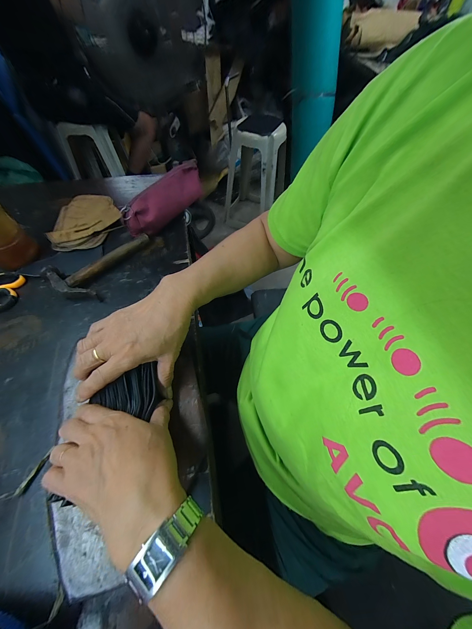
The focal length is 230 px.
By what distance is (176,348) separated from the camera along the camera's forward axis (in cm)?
27.2

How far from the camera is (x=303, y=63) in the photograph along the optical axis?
43.66 inches

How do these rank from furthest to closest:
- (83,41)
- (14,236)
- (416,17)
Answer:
(83,41) > (416,17) > (14,236)

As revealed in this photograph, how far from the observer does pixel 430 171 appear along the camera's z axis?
0.450 ft

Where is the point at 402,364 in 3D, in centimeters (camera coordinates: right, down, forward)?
(11.6, 3.5, 15.8)

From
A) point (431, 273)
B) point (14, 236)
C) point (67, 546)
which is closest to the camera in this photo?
point (431, 273)

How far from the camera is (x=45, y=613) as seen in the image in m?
0.208

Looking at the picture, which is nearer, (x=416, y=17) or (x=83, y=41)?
(x=416, y=17)

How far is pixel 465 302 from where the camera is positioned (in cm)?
12.7

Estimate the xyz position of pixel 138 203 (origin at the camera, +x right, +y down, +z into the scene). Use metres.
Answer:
(-0.188, -0.212, 0.435)

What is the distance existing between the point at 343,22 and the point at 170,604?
1.981m

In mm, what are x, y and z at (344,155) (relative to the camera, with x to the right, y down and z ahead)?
(89, -130, 186)

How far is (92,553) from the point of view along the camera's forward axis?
0.711 ft

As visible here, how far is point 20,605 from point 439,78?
1.746ft

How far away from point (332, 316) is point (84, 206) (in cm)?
59.2

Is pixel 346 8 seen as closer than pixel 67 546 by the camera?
No

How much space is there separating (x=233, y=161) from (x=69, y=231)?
1097 millimetres

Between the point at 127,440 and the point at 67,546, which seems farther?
the point at 67,546

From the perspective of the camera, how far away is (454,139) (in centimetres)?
12.9

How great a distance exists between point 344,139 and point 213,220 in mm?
1550

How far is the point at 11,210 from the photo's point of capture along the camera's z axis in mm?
510

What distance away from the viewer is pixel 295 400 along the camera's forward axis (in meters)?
0.230

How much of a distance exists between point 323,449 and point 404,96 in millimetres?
266
